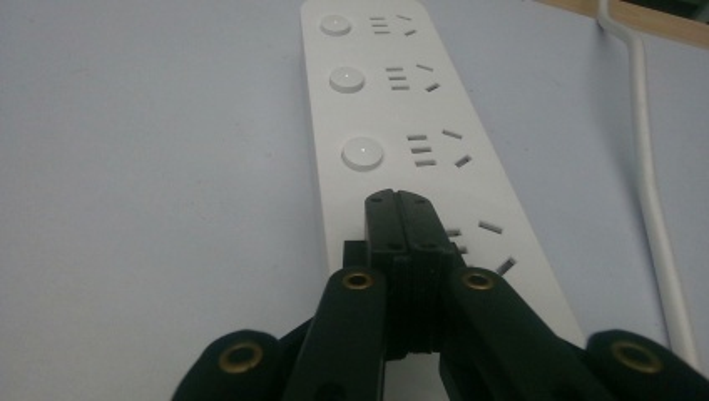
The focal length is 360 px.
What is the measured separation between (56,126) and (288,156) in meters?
0.111

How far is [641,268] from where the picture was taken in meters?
0.149

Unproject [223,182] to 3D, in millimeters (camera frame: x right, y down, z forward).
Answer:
(-57, -8, 158)

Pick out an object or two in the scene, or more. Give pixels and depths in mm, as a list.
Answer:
- power strip [393,109]: 148 mm

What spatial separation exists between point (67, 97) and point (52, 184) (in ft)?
0.189

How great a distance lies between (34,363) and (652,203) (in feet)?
0.784

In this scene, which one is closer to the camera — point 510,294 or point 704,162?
point 510,294

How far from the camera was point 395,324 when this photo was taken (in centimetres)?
7.6

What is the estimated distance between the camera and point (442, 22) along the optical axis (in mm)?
253

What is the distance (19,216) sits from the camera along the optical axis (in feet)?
0.465

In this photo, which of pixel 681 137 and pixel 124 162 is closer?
pixel 124 162

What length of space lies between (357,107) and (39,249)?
0.431 feet

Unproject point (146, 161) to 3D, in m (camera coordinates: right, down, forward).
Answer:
(-0.093, -0.018, 0.162)

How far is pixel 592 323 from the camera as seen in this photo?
13.4cm

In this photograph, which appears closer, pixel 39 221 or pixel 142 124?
pixel 39 221

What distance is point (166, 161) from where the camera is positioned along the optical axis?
0.163 meters

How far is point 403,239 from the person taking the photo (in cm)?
7.9

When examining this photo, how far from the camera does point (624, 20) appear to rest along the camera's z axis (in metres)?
0.296
